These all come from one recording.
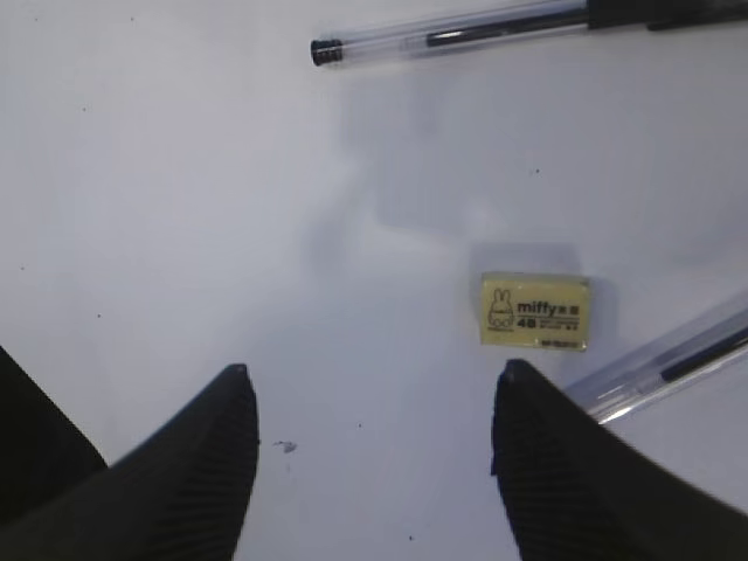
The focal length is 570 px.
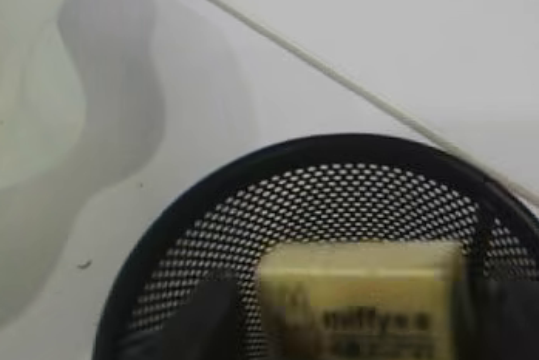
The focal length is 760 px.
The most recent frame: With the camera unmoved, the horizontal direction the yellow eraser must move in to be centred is left.
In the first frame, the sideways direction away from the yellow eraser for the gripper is left.
